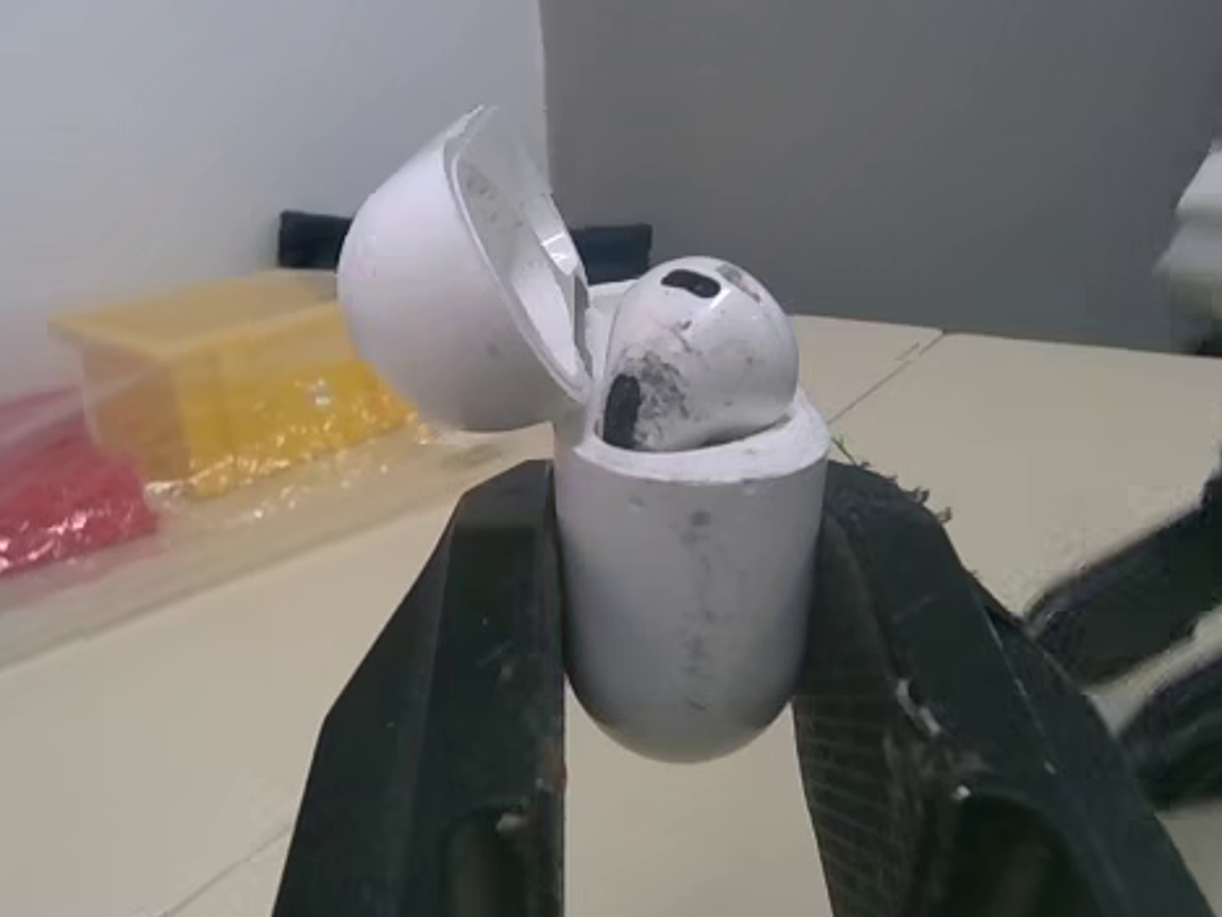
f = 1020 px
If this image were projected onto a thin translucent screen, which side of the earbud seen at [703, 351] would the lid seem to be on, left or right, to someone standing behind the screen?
right

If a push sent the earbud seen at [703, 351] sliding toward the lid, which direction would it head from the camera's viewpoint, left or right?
left

